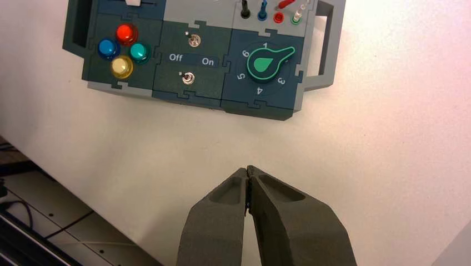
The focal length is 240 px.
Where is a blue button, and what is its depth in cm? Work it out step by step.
Pixel: (108, 47)
Endpoints: (98, 45), (118, 54)
Apparent span = sqrt((118 - 98)**2 + (54 - 45)**2) = 22 px
Real span ~ 2.9 cm
Depth = focal length * real span / apparent span = 240 * 2.9 / 22 = 31.6 cm
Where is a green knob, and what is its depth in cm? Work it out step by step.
Pixel: (265, 59)
Endpoints: (257, 49), (279, 68)
Apparent span = sqrt((279 - 257)**2 + (68 - 49)**2) = 29 px
Real span ~ 3.7 cm
Depth = focal length * real span / apparent span = 240 * 3.7 / 29 = 30.6 cm
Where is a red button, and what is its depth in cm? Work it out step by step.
Pixel: (126, 30)
Endpoints: (116, 34), (137, 34)
Apparent span = 137 - 116 = 21 px
Real span ~ 2.8 cm
Depth = focal length * real span / apparent span = 240 * 2.8 / 21 = 32.0 cm
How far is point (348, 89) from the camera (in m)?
0.389
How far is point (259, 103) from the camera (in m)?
0.318
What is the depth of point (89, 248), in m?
0.506
